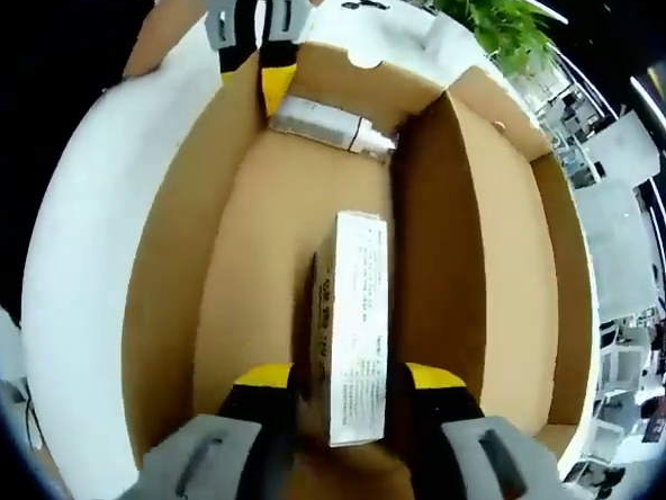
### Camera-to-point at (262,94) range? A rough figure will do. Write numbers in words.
sixteen centimetres

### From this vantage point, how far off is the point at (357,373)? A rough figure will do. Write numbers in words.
ten centimetres

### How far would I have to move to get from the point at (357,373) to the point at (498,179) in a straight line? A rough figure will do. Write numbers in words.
seventeen centimetres

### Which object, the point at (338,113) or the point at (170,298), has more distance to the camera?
the point at (338,113)

